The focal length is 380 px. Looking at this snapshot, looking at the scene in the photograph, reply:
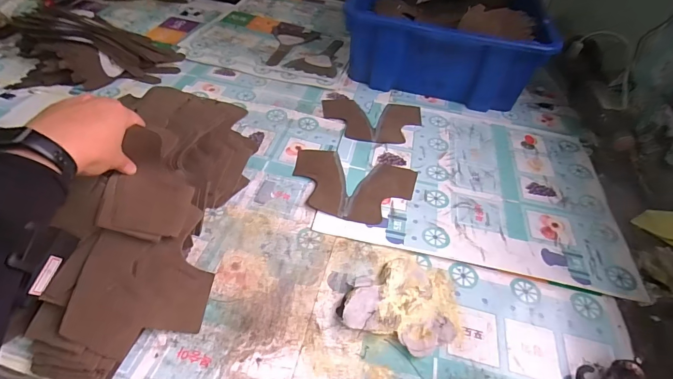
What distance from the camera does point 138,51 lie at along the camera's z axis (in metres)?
0.797

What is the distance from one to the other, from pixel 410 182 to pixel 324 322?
0.928 feet

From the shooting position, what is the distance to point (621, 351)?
0.441 meters

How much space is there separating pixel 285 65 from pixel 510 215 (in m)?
0.581

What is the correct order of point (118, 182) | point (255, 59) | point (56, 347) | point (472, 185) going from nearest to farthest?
point (56, 347), point (118, 182), point (472, 185), point (255, 59)

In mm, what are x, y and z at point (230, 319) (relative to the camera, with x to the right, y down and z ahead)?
(-122, 150, 432)

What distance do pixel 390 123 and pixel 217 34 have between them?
515 millimetres

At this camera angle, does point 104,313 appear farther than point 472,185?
No

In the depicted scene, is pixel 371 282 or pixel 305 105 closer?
pixel 371 282

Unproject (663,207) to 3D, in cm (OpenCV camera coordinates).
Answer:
(55.0, 3.0, 63.2)

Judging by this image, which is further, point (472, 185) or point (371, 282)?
point (472, 185)

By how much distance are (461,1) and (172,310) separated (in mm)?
1091

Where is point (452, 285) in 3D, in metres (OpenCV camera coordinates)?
(0.151, 0.126, 0.489)

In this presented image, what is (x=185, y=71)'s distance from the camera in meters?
0.813

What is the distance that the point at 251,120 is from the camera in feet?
2.318

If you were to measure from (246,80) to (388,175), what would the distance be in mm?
396

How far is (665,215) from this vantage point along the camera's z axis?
0.599 m

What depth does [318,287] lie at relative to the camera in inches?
18.60

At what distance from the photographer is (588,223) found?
0.573 metres

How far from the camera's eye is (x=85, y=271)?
391 mm

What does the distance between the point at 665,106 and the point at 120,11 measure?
127.0 centimetres

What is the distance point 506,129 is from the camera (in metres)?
0.759

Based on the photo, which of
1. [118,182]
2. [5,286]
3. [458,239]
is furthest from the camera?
[458,239]
